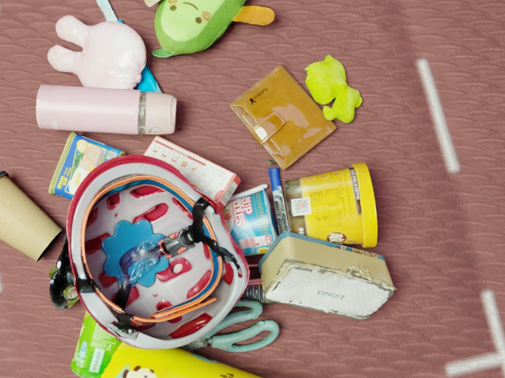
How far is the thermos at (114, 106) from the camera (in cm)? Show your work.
Edge pixels: (35, 105), (176, 113)
Physical size parallel to the image plane ≈ 20.9 cm
Size in the image = √((176 − 35)² + (113 − 105)²) = 141 px
Focal length ≈ 560 px
Distance = focal length × physical size / size in the image = 560 × 20.9 / 141 = 83.0 cm
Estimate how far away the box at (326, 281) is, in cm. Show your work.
Edge pixels: (258, 264), (395, 290)
Physical size parallel to the image plane ≈ 18.9 cm
Size in the image = √((395 − 258)² + (290 − 264)²) = 139 px
Distance = focal length × physical size / size in the image = 560 × 18.9 / 139 = 76.1 cm
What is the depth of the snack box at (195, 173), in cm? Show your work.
Edge pixels: (153, 139), (234, 192)
Physical size parallel to the image plane ≈ 14.1 cm
Size in the image = √((234 − 153)² + (192 − 139)²) = 97 px
Distance = focal length × physical size / size in the image = 560 × 14.1 / 97 = 81.4 cm
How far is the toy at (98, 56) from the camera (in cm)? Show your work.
Edge pixels: (47, 53), (146, 53)
Physical size parallel to the image plane ≈ 15.2 cm
Size in the image = 146 − 47 = 99 px
Distance = focal length × physical size / size in the image = 560 × 15.2 / 99 = 86.0 cm
